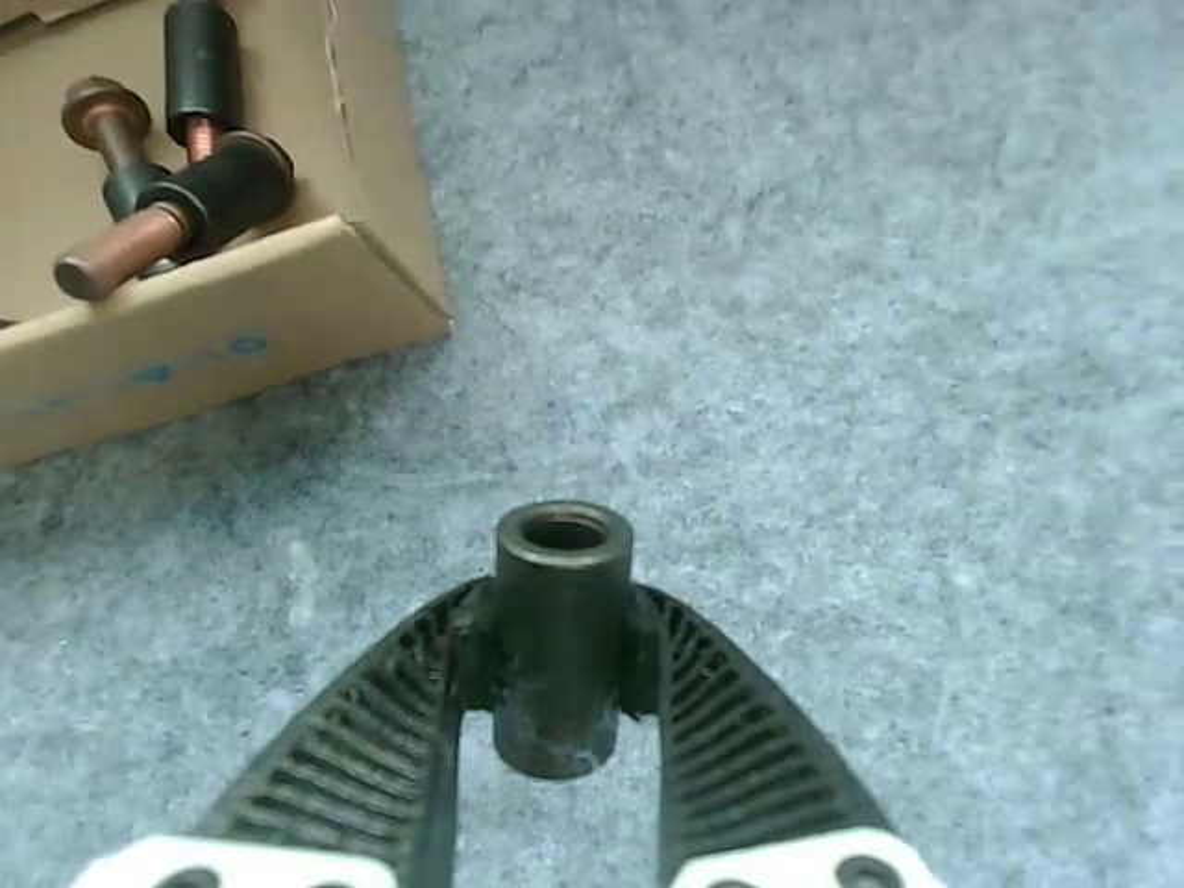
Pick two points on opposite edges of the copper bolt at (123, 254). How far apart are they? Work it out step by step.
Real size ≈ 1.1 cm
Edge pixels: (107, 227), (136, 277)
Size in pixels = √((136 - 107)² + (277 - 227)²) = 58 px
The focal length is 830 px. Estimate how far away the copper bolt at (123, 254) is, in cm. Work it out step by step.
Distance from the camera = focal length × real size / size in pixels = 830 × 1.1 / 58 = 15.7 cm
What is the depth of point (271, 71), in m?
0.225
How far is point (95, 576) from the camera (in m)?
0.202
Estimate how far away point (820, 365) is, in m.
0.180
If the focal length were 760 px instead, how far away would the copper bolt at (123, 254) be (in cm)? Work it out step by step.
Distance from the camera = focal length × real size / size in pixels = 760 × 1.1 / 58 = 14.4 cm
